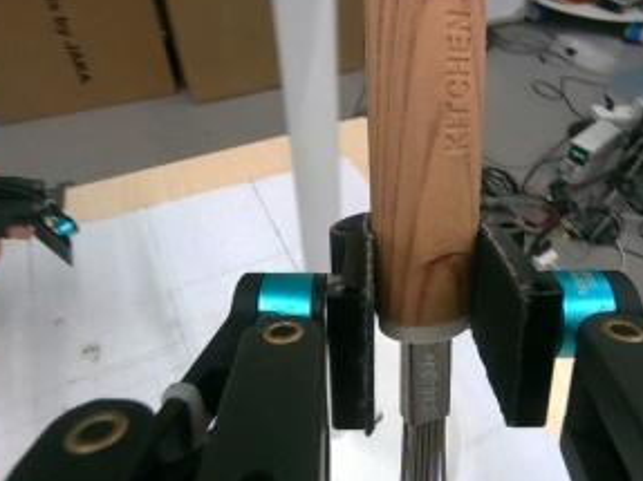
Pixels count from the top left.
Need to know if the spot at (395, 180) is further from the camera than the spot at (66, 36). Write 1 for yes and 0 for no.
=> 0
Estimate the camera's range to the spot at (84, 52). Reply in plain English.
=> The depth at the spot at (84, 52) is 171.6 centimetres.
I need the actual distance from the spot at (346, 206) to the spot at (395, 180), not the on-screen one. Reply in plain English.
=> The direct distance between the spot at (346, 206) and the spot at (395, 180) works out to 49.5 centimetres.
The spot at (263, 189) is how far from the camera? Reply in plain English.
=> From where the picture was taken, the spot at (263, 189) is about 61.1 centimetres away.
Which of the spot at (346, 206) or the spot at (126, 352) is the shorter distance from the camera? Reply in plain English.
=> Looking at the spot at (346, 206) and the spot at (126, 352), what sits nearer the lens is the spot at (126, 352).
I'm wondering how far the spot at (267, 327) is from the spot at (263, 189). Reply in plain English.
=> The estimated distance from the spot at (267, 327) to the spot at (263, 189) is 54.9 centimetres.
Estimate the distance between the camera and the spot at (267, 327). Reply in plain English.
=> The spot at (267, 327) is at a depth of 7.1 centimetres.
